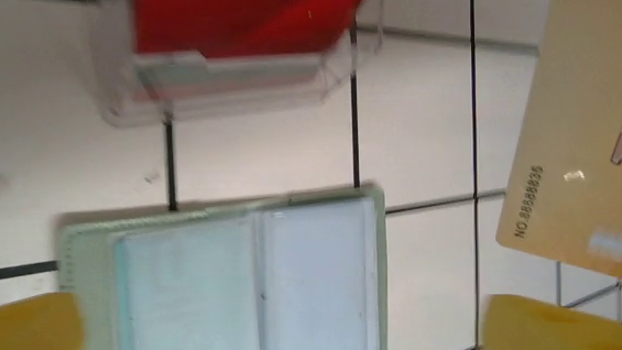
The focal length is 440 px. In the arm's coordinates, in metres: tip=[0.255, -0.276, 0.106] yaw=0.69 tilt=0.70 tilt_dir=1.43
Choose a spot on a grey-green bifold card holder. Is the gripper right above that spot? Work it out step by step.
Grey-green bifold card holder: pixel (244, 309)
Going straight down, the gripper lands at: (156, 239)
Error right in the picture ≈ 0.040 m
Error up in the picture ≈ -0.035 m
Picture right, in the arm's axes = (cos(yaw), sin(yaw)) = (cos(0.69), sin(0.69)) = (0.771, 0.637)
Picture up, in the arm's axes = (-sin(yaw), cos(yaw)) = (-0.637, 0.771)
Move = error right × picture right + error up × picture up = 0.040 × (0.771, 0.637) + (-0.035) × (-0.637, 0.771) = (0.053, -0.002) m
Target = tip + move = (0.255, -0.276) + (0.053, -0.002) = (0.308, -0.278) m
Distance to move = √(0.053² + (-0.002)²) = 0.053 m
Lined up (within 0.02 m)? 0.053 ≥ 0.02, so no
